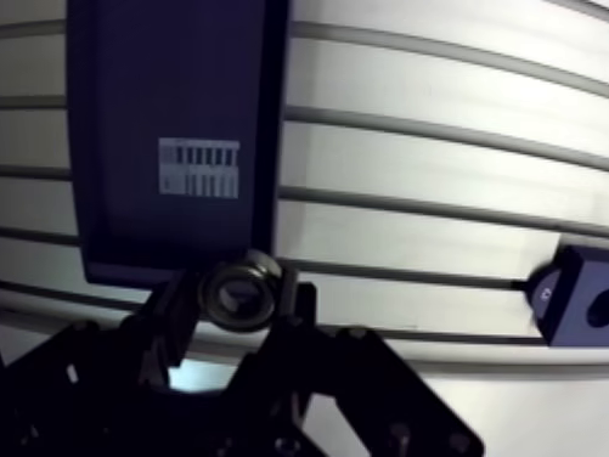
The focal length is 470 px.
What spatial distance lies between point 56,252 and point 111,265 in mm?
69

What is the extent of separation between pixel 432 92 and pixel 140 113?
0.173 metres

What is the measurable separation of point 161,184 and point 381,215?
5.49 inches

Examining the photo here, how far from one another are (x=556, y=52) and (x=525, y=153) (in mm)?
69

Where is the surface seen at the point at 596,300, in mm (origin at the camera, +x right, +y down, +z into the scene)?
(224, 55, 304)

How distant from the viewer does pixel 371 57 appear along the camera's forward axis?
252mm

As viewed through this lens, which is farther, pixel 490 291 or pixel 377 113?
pixel 490 291

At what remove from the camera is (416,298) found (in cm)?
31.7

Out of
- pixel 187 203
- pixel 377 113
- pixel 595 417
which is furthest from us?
pixel 595 417

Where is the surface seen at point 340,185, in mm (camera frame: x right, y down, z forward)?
(22, -26, 284)

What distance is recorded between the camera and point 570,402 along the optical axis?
347 mm

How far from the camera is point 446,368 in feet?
1.111

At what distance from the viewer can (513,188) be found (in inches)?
11.03

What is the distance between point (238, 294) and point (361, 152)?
134 mm

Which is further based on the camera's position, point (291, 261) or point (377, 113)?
point (291, 261)

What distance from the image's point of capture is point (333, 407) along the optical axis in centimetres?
34.9

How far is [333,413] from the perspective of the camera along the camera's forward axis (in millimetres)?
352

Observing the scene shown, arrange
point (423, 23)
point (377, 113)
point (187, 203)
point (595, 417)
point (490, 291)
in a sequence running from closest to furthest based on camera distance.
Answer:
point (423, 23)
point (377, 113)
point (187, 203)
point (490, 291)
point (595, 417)

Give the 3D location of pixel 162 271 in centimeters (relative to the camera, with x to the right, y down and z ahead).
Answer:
(-8.9, 2.7, 28.1)

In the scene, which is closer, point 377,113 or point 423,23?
point 423,23

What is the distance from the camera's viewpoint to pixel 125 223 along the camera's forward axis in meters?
0.292

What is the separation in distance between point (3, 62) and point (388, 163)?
26.8cm

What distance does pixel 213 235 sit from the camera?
293mm
